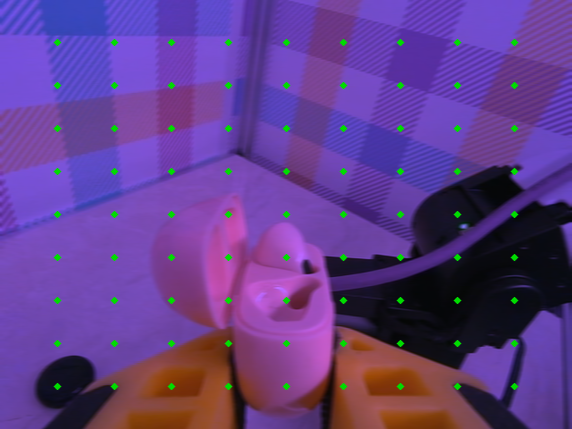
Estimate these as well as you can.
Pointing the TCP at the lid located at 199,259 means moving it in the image up.
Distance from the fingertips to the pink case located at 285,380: 0.025 m.
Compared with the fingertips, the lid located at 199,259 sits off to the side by 0.017 m to the left.
